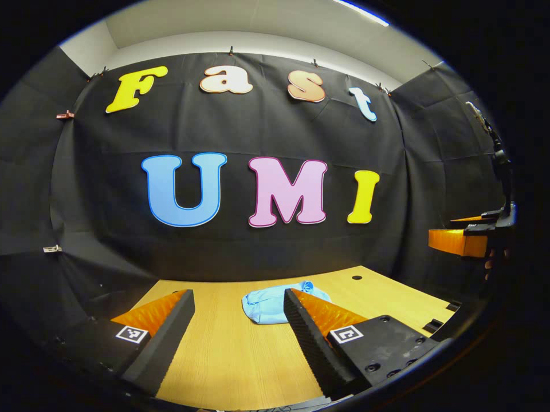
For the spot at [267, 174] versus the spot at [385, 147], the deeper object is the spot at [385, 147].
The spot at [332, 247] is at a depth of 0.855 m.
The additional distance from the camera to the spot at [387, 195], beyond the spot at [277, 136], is 0.170 m.
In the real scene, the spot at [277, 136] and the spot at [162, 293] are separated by 0.889 m, point to point.
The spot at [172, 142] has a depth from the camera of 0.592 m.
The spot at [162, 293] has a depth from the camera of 0.584 m.
